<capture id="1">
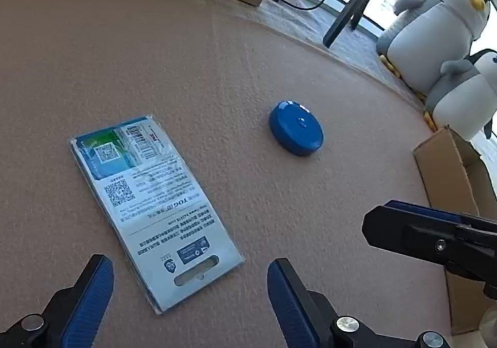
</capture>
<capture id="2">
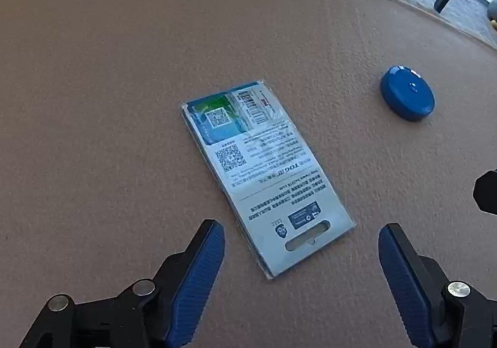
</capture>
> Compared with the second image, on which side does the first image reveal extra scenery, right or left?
right
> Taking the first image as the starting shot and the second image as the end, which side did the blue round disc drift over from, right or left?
left
